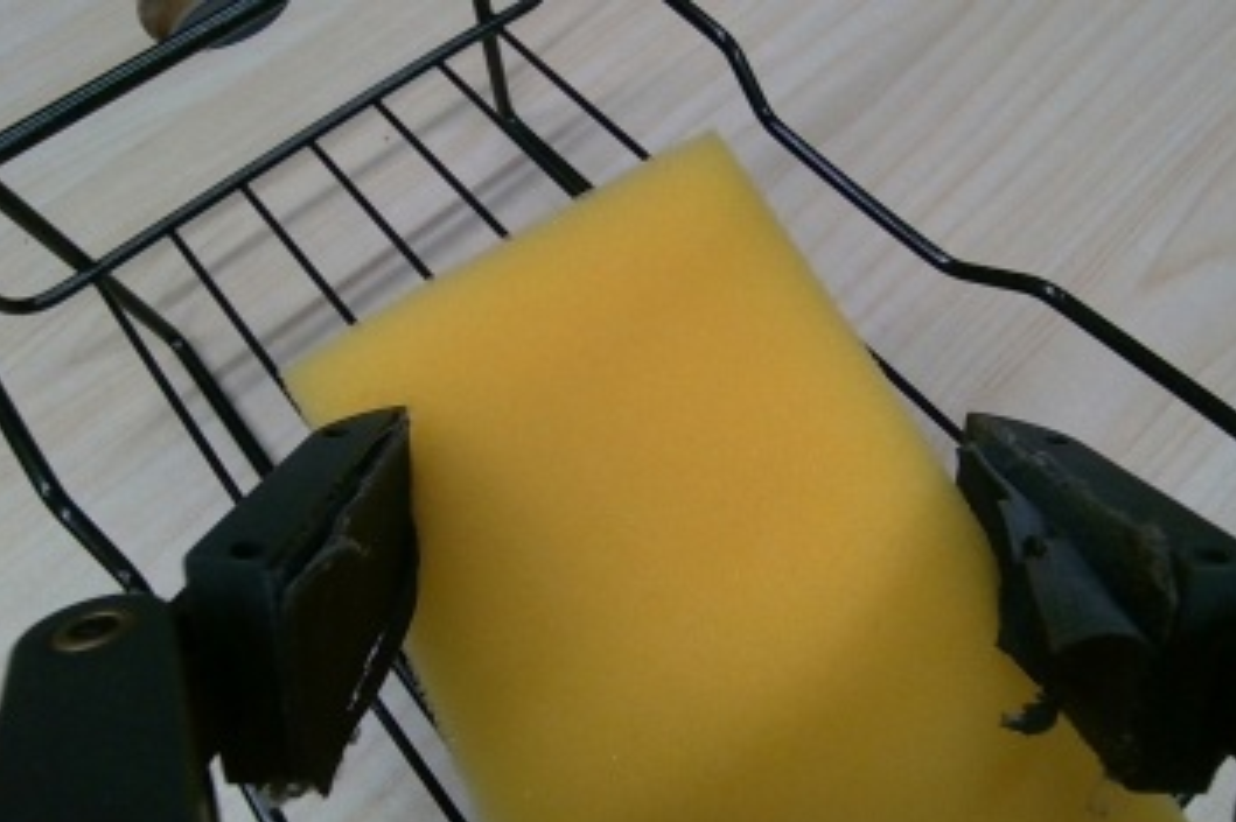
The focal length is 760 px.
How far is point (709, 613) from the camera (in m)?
0.090
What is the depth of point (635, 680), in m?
0.089
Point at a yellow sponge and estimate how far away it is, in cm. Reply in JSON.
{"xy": [709, 662], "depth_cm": 8.9}
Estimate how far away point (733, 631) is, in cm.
9.0
